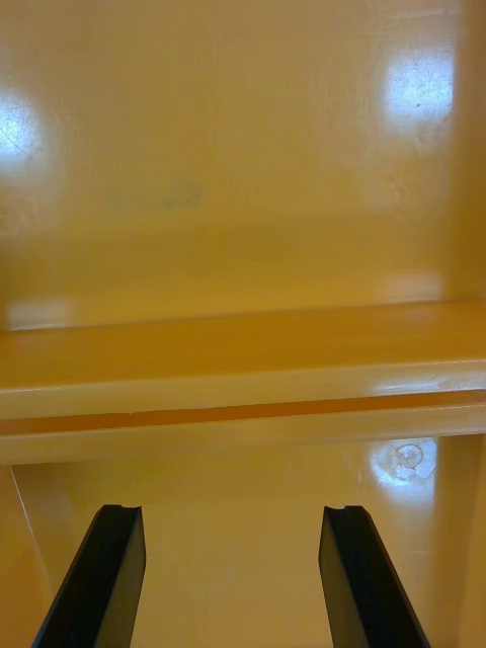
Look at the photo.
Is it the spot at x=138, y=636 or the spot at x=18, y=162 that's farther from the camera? The spot at x=138, y=636
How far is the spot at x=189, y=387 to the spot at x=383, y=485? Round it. About 17 cm
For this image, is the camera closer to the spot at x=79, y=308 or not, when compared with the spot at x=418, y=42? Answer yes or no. No
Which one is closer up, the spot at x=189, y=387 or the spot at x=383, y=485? The spot at x=189, y=387
